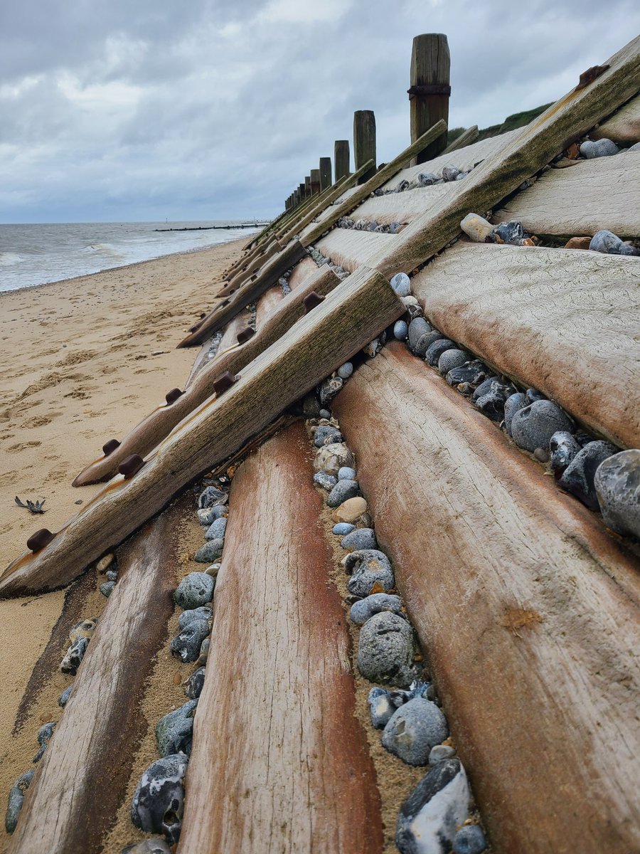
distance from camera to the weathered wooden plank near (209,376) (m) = 3.1
